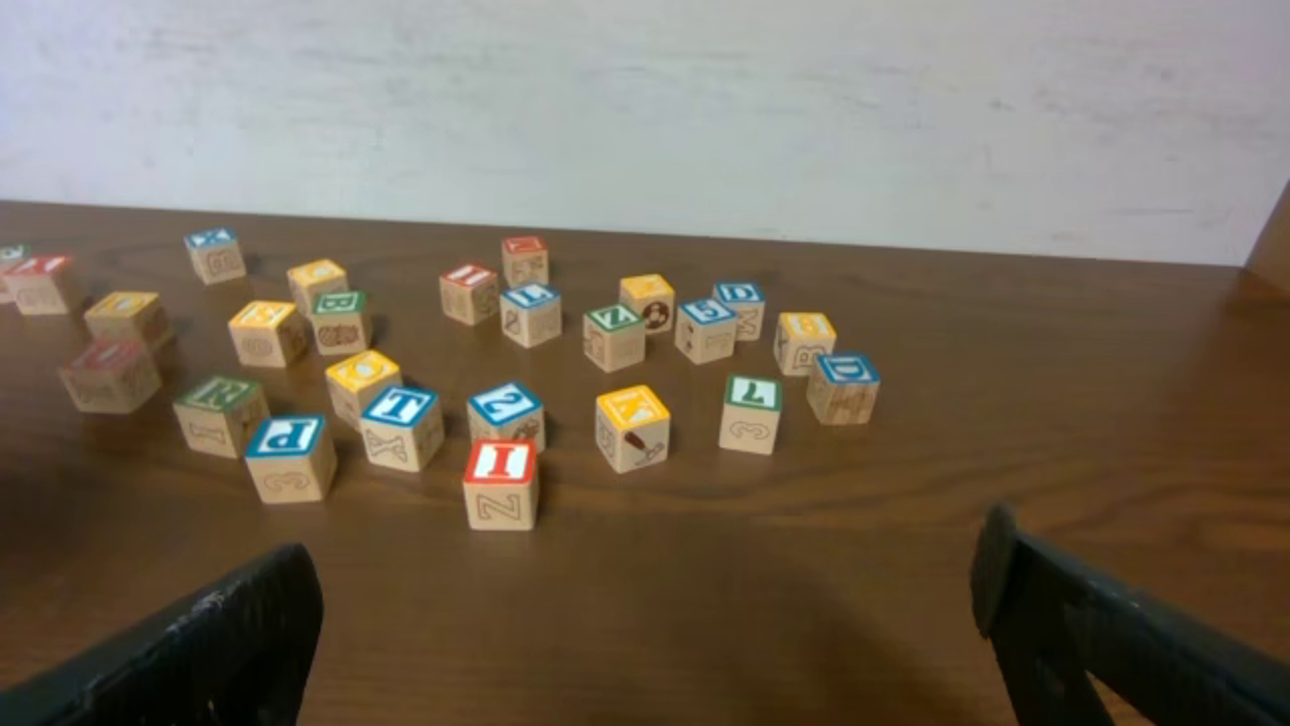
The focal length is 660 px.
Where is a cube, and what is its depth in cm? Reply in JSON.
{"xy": [633, 420], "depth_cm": 32.9}
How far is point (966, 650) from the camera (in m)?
0.261
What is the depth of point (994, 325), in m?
0.483
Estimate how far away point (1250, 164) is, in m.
0.564
